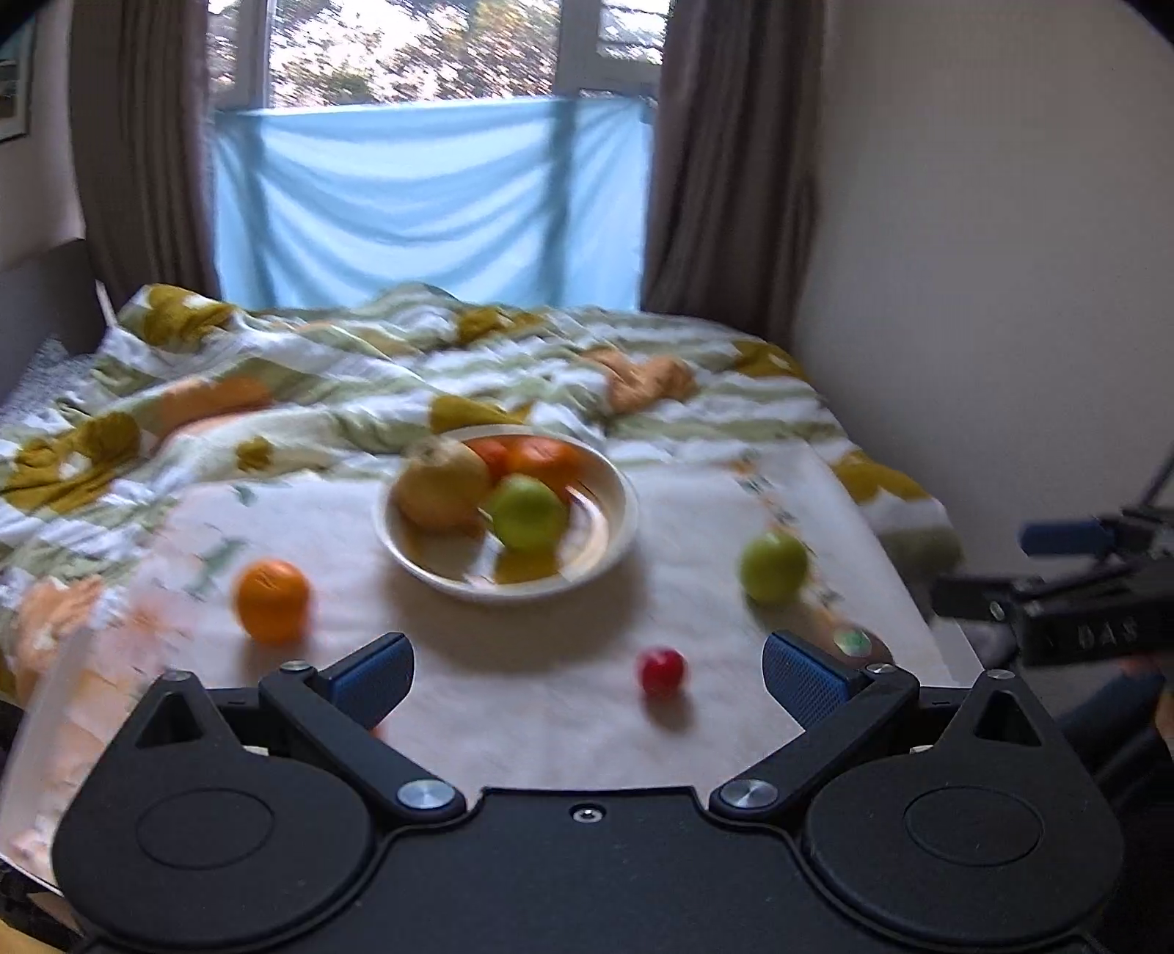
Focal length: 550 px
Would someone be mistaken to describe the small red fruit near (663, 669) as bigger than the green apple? Yes
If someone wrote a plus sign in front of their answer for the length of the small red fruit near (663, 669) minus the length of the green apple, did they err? Yes
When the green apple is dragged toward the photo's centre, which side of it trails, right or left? Right
